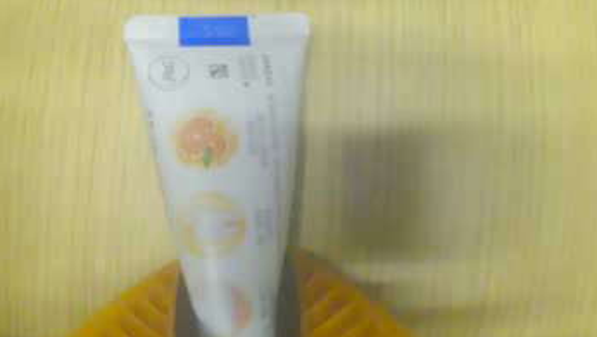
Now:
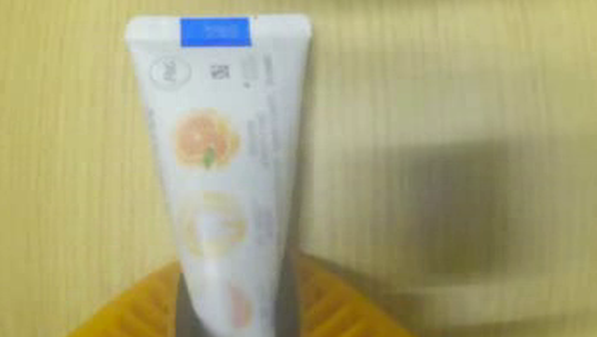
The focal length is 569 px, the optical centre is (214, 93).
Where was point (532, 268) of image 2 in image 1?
[513, 259]
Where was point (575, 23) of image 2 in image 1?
[572, 28]
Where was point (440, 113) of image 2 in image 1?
[440, 102]
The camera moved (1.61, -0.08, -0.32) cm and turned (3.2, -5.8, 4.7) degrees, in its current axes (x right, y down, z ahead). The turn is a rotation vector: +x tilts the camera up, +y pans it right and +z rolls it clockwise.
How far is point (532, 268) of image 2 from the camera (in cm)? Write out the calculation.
In image 1: (513, 259)
Lens distortion: too large to triangulate
Estimated depth ≈ 12.6 cm
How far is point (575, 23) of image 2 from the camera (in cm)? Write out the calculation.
In image 1: (572, 28)
Lens distortion: too large to triangulate
Estimated depth ≈ 13.6 cm
